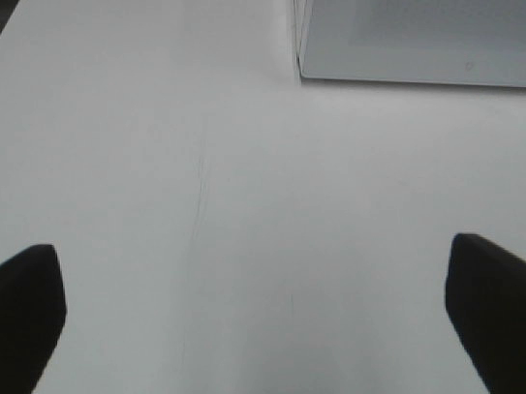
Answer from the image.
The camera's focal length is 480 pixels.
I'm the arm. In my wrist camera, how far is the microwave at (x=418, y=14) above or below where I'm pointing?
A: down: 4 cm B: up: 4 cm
B: up: 4 cm
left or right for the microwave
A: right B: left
A: right
